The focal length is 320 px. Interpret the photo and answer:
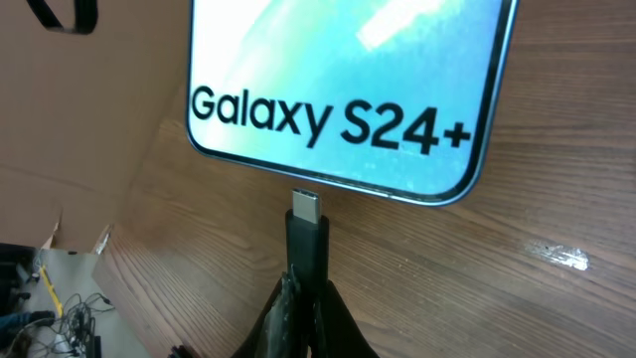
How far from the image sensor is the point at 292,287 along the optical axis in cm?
8.4

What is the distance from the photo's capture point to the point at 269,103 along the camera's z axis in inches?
3.03

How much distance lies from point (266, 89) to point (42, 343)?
4.090 m

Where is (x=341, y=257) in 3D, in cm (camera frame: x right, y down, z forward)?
(3.6, 10.7, 43.5)

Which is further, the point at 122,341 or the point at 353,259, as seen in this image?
the point at 122,341

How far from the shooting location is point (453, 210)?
1.231 feet

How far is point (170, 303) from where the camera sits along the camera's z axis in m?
0.596

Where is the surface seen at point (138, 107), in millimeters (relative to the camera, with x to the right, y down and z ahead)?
(-413, -164, 750)

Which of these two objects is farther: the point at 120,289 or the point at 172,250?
the point at 120,289

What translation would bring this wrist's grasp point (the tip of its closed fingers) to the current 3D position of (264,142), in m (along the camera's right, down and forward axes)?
(-0.012, -0.043, -0.016)

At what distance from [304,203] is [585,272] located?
0.339 m

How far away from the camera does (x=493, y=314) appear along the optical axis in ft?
1.060

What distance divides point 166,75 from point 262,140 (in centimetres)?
80.9

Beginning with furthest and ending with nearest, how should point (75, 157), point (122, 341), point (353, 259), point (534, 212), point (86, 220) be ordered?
point (122, 341) → point (86, 220) → point (75, 157) → point (353, 259) → point (534, 212)

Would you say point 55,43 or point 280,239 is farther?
point 55,43

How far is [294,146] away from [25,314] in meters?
4.620

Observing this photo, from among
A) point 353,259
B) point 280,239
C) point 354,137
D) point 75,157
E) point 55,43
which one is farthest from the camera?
point 75,157

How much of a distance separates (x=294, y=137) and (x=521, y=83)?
1.328ft

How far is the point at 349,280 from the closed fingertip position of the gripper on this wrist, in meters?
0.341

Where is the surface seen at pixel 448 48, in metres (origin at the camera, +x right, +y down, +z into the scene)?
(0.025, -0.025, 0.061)

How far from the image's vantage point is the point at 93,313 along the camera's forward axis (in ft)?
8.628

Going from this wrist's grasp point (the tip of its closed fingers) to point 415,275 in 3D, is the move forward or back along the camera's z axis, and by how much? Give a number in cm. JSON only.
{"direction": "forward", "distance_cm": 28.1}

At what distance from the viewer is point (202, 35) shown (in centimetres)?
8.2

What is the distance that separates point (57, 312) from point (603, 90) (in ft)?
13.087

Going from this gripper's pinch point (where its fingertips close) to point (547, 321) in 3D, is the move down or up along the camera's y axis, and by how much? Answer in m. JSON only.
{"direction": "down", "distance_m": 0.100}

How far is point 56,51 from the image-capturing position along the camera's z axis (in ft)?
1.973

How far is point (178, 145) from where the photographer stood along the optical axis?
0.745 m
